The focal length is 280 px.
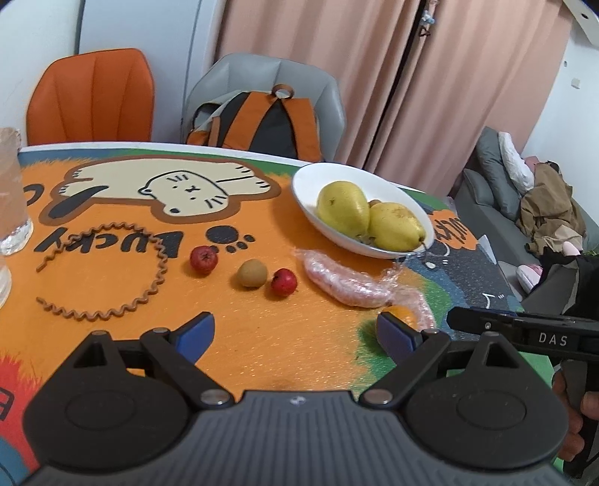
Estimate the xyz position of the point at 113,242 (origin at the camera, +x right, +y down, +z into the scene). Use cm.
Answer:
(-19.3, -0.7, 24.8)

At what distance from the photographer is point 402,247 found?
0.301 m

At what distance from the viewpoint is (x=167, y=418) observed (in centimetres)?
4.8

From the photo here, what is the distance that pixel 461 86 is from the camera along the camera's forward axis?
1.323 metres

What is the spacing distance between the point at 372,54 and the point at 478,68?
2.540 ft

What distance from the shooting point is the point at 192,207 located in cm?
32.4

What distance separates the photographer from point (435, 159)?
1.710 m

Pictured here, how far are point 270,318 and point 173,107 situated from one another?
975 millimetres

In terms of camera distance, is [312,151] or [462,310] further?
[312,151]

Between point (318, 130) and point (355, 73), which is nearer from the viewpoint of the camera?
point (318, 130)

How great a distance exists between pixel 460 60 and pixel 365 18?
65.8cm

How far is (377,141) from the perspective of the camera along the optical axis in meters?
1.567

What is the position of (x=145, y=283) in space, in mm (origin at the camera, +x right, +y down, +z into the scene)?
(-137, 31, 226)

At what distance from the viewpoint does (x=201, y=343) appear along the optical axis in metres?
0.115

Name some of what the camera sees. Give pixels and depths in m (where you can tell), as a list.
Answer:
- brown round fruit (251, 273): 0.247 m
- backpack (258, 123): 0.666 m
- white bowl (310, 175): 0.388 m
- coiled brown cord (152, 291)
- orange chair (89, 97): 0.650 m

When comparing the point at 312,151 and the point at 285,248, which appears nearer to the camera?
the point at 285,248

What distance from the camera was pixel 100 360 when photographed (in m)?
0.075

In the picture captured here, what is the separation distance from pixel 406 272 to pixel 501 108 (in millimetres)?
2126
